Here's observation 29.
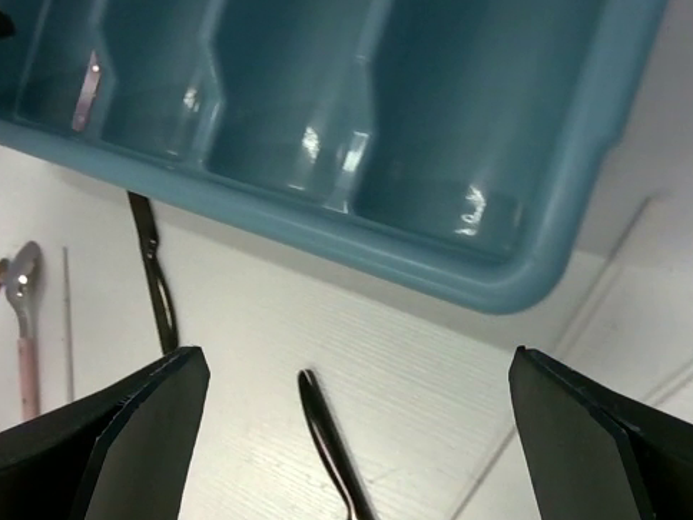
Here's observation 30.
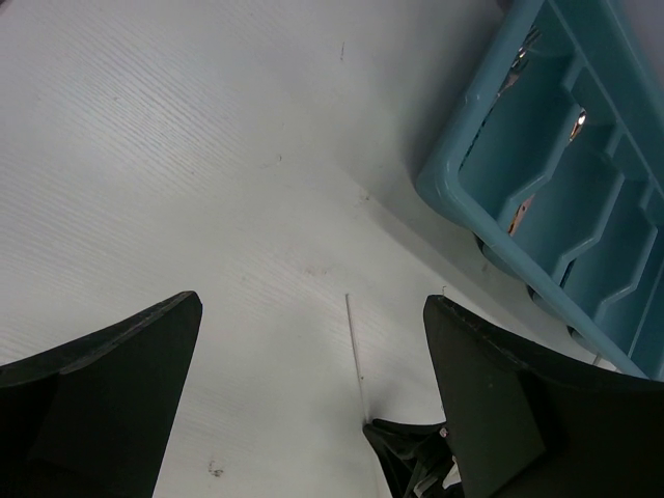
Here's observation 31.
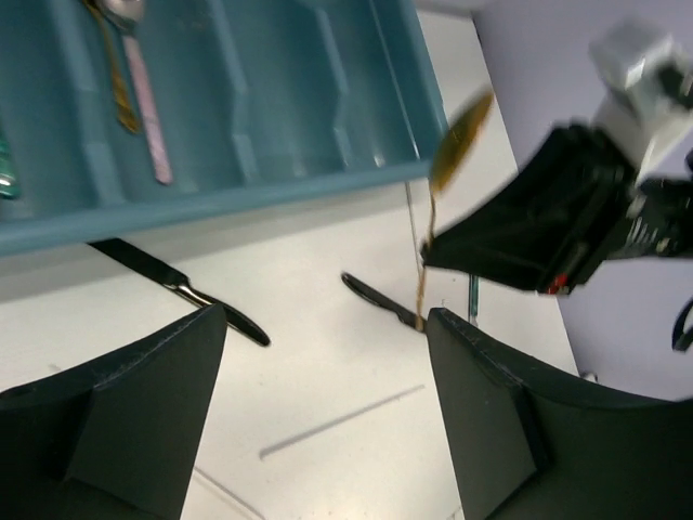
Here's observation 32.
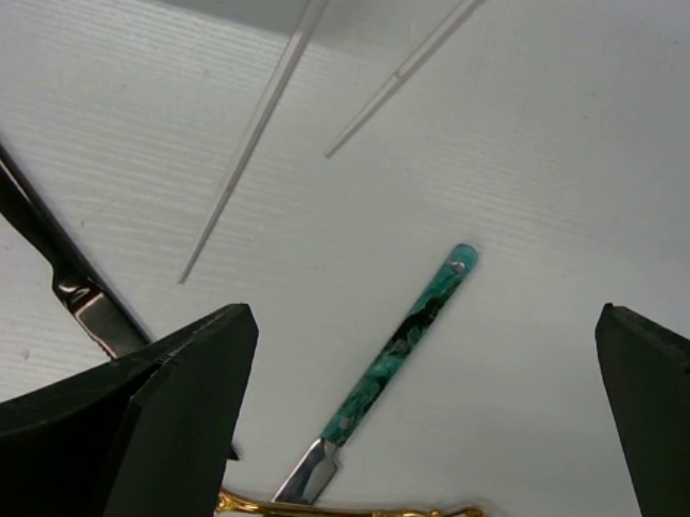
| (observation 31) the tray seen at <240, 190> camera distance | 33.5 cm |
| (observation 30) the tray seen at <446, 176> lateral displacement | right: 9.6 cm |
